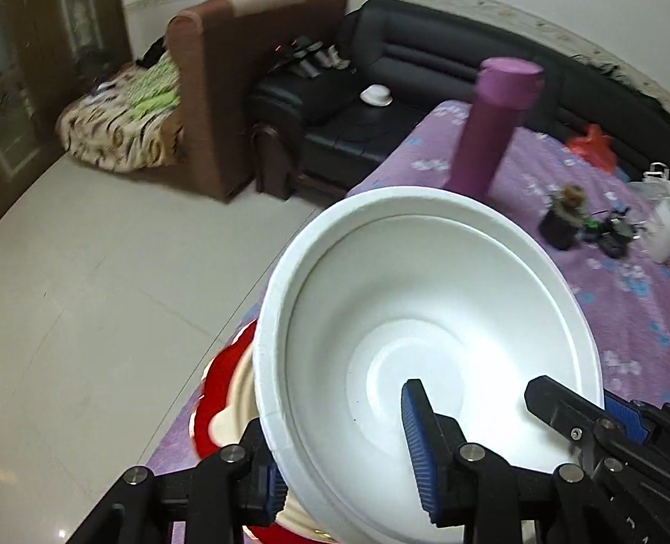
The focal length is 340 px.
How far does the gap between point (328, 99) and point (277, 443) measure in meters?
1.35

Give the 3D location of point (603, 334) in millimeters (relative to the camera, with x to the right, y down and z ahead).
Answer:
(347, 74, 324)

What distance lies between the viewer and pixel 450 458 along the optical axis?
0.232ft

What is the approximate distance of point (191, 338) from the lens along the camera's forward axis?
1.14 m

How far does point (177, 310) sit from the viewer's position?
1.20 m

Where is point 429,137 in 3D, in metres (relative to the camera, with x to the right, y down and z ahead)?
(0.160, -0.238, 0.536)

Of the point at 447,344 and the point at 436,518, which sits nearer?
the point at 436,518

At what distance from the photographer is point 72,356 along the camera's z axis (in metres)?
1.05

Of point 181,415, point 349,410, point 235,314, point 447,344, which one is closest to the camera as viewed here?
point 349,410

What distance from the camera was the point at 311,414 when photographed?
0.326ft

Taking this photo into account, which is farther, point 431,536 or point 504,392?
point 504,392

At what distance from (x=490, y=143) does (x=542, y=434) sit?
1.080ft

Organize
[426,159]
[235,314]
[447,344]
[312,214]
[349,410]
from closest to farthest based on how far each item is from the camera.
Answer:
1. [349,410]
2. [447,344]
3. [426,159]
4. [235,314]
5. [312,214]

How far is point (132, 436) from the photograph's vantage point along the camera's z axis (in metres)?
0.90

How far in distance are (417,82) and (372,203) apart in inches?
56.98

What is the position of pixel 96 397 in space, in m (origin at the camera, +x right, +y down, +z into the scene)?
(-0.921, 0.447, 0.966)

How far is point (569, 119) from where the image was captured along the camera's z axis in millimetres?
1062

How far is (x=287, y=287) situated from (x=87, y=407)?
1.35m

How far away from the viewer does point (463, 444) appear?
76 millimetres

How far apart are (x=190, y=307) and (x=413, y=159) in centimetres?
103.8

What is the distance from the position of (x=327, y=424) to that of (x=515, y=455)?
0.09 metres

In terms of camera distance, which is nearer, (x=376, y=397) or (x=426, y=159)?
(x=376, y=397)

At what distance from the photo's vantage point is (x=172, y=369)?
3.481 feet
